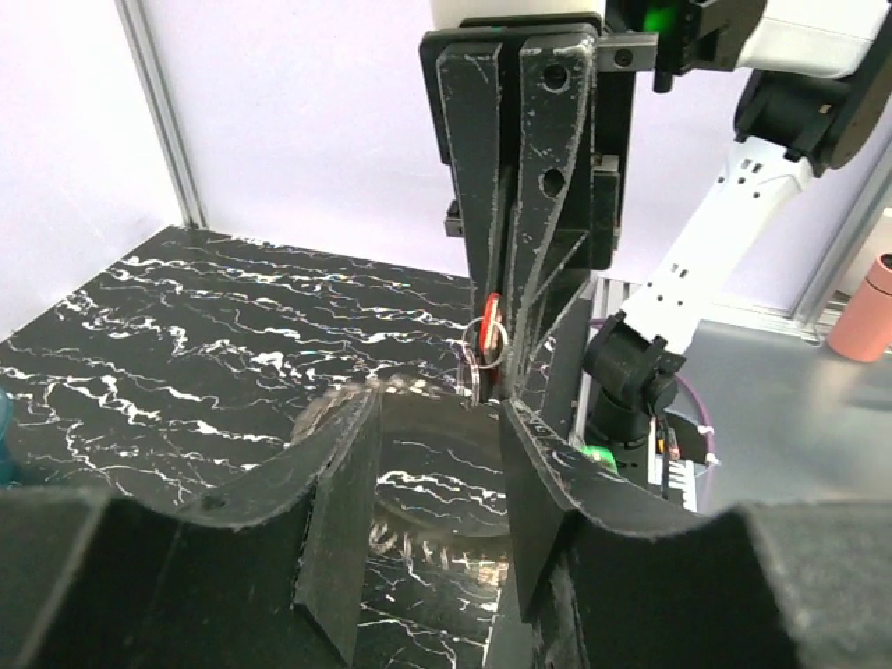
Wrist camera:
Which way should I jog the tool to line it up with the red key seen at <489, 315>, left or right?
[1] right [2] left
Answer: 1
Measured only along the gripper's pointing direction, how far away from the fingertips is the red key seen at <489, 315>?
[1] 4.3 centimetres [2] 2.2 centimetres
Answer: 1
